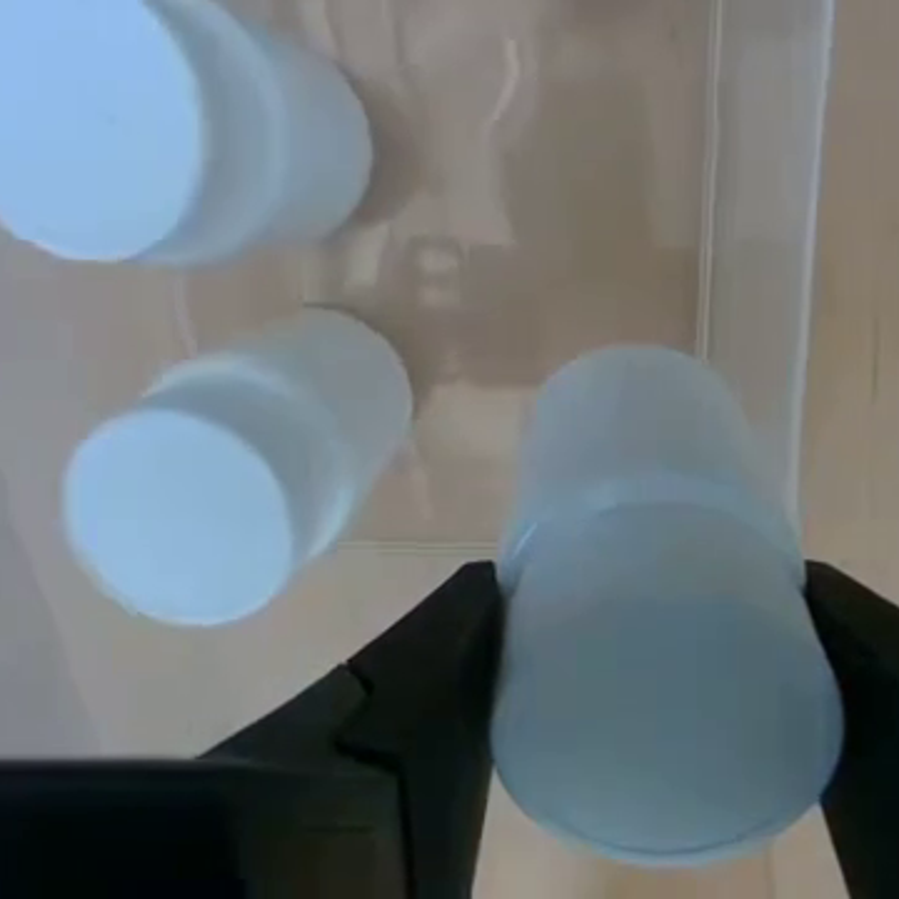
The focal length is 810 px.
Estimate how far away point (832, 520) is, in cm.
18.8
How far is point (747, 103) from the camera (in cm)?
16.3
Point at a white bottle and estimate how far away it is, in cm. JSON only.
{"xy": [223, 475], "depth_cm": 11.2}
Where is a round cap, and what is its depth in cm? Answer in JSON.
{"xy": [68, 101], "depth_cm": 9.4}
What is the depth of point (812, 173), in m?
0.17
